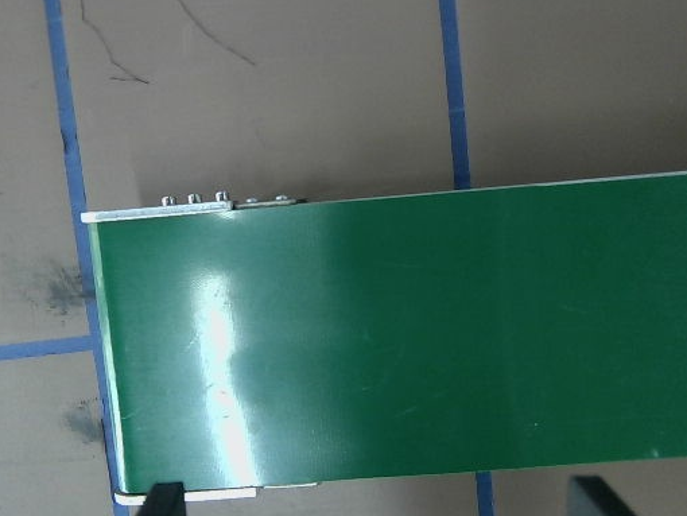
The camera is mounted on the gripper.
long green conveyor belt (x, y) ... <427, 336>
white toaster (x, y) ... not visible
